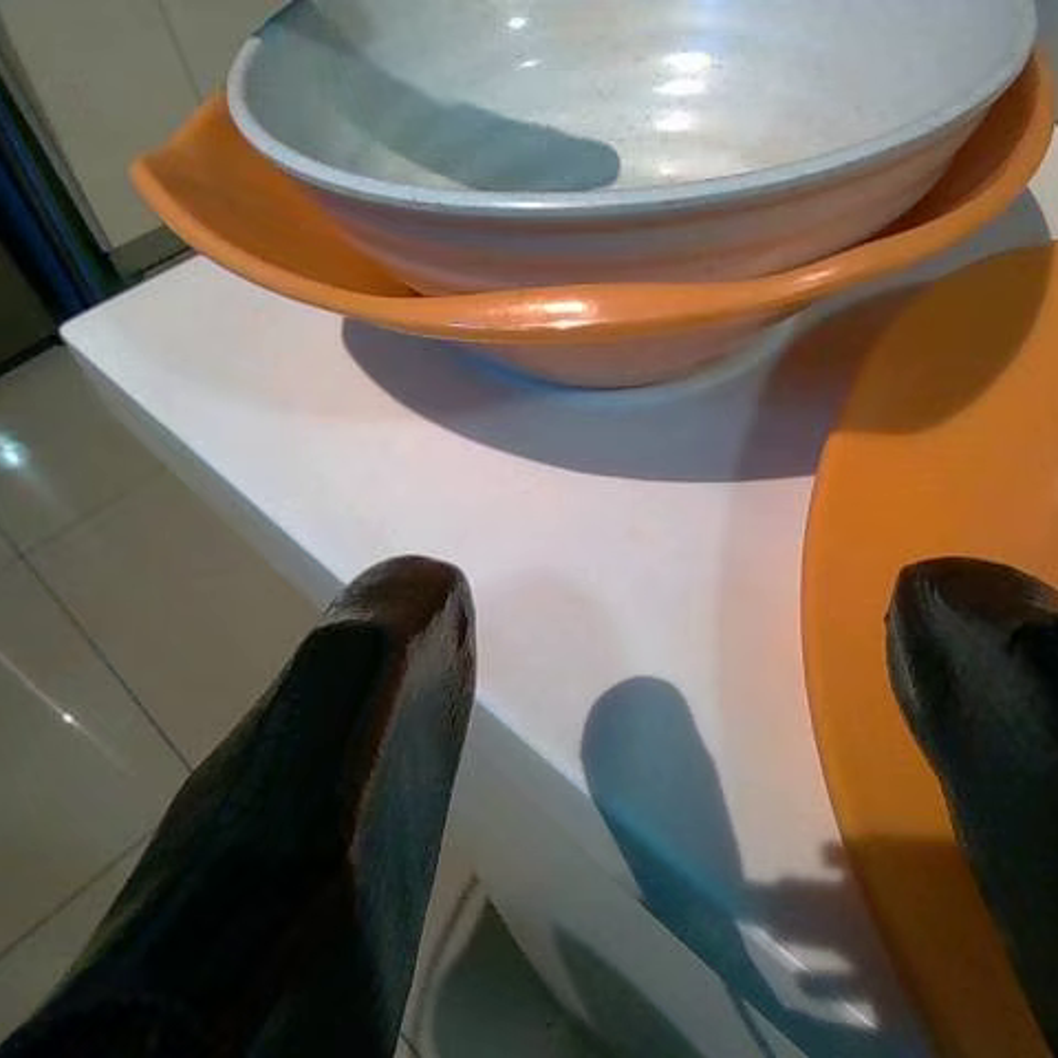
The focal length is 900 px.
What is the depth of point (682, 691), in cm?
15.7
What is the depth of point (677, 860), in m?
0.14
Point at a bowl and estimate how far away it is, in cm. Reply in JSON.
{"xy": [497, 144], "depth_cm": 24.2}
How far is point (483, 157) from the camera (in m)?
0.24
